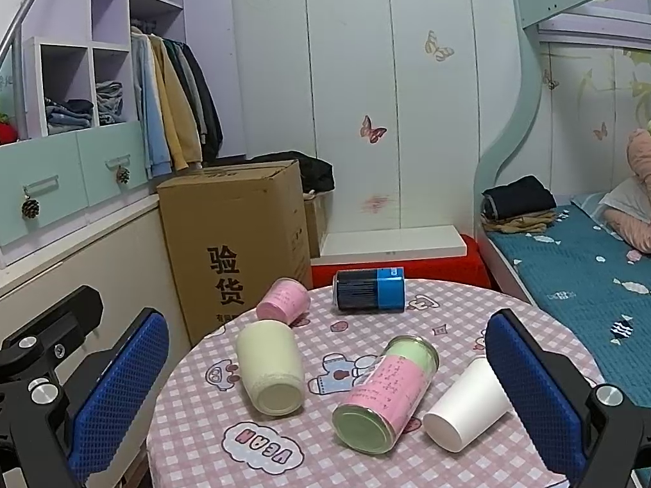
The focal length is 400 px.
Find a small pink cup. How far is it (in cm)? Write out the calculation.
Position in the image: (287, 300)
Edges: (267, 292), (299, 315)
Span in the image = √((299 - 267)² + (315 - 292)²) = 39 px
Actual span ≈ 6.0 cm
Distance = focal length · actual span / span in the image = 400 · 6.0 / 39 = 61.5 cm
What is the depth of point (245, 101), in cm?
186.5
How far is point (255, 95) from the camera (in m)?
1.85
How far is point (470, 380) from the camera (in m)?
0.34
